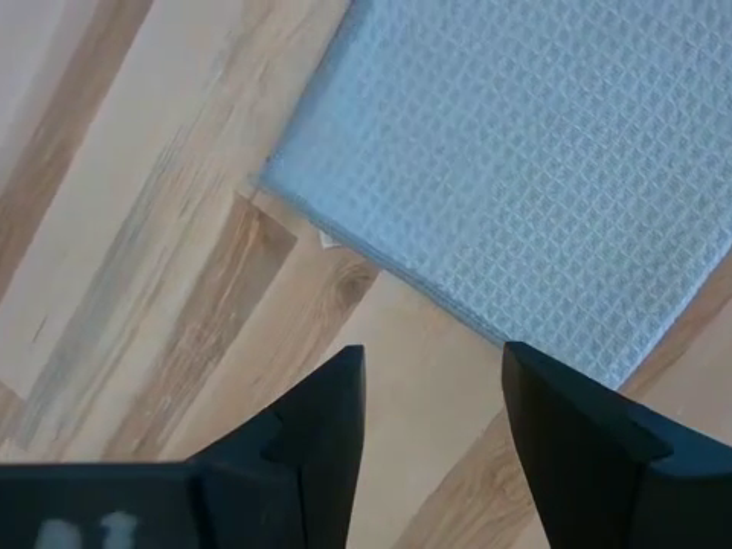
Prompt: The small white tag at (331,240) — depth?
Response: about 24.7 centimeters

Prompt: Side of the small white tag at (331,240) with respect to the end effector: left or right?
Response: left

